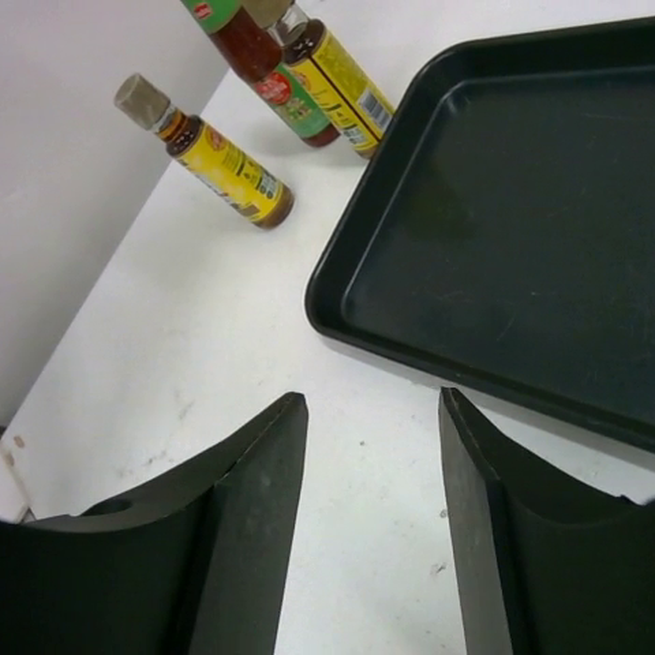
true width of the yellow-labelled bottle near column 198, row 146:
3.6 cm
the yellow-labelled bottle near column 198, row 146 range from camera:
39.4 cm
the yellow-labelled bottle near column 198, row 146 real-world length:
15.3 cm
